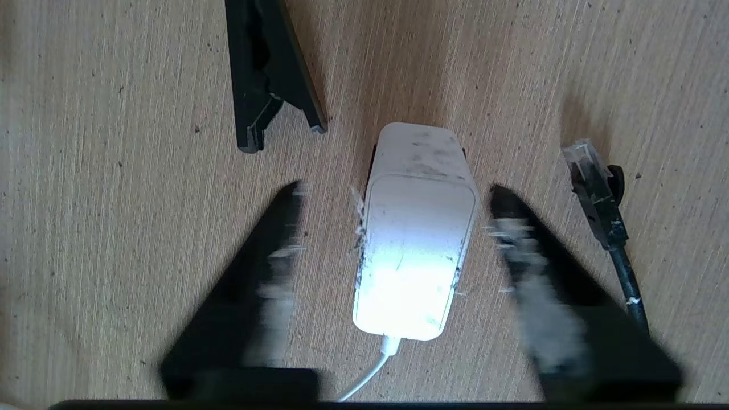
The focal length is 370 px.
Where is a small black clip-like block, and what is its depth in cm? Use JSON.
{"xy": [267, 73], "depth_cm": 12.6}
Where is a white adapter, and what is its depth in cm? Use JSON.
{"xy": [419, 228], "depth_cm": 9.0}
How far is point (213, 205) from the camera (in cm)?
15.7
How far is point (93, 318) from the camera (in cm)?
17.2
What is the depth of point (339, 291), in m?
0.161
